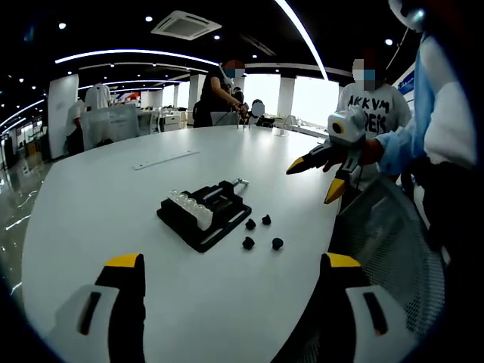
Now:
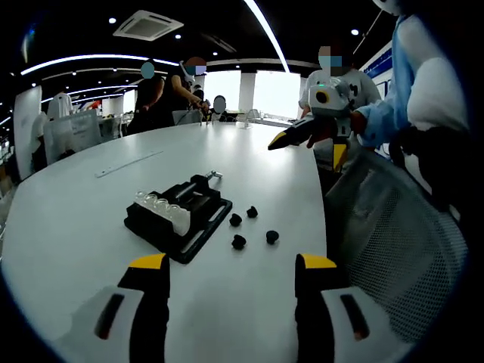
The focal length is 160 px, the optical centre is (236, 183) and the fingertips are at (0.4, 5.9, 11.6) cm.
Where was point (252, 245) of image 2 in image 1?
[260, 248]
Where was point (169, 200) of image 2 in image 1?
[197, 200]
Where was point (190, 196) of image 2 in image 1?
[217, 198]
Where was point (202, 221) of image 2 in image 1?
[222, 221]
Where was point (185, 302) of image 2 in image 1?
[196, 290]
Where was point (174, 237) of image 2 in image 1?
[197, 230]
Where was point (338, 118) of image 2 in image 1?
[351, 149]
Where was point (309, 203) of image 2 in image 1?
[324, 218]
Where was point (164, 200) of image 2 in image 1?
[193, 200]
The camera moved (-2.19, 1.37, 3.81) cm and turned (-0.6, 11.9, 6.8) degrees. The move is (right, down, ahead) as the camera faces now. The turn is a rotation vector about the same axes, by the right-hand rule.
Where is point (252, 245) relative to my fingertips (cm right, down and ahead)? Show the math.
In image 1: (260, 248)
Lens distortion: too large to triangulate
Depth by eye ≈ 21.1 cm
Right of the camera ≈ 2.1 cm
Down from the camera ≈ 8.7 cm
Offset = (right, down, depth) - fingertips = (2.1, 8.7, 21.1) - (0.4, 5.9, 11.6) = (1.7, 2.8, 9.5) cm
Would closing now pinch that exact spot? no
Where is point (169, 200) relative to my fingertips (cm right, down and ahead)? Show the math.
In image 1: (197, 200)
Lens distortion: small
Without the rotation = (197, 200) rotated by (0.6, -11.9, -6.8) degrees = (162, 206)
Parallax in x = 162 - 169 = -7 px, too small to triangulate
Depth by eye ≈ 21.5 cm
Right of the camera ≈ -9.8 cm
Down from the camera ≈ 2.5 cm
Offset = (right, down, depth) - fingertips = (-9.8, 2.5, 21.5) - (0.4, 5.9, 11.6) = (-10.2, -3.4, 9.9) cm
Would closing now pinch that exact spot? no
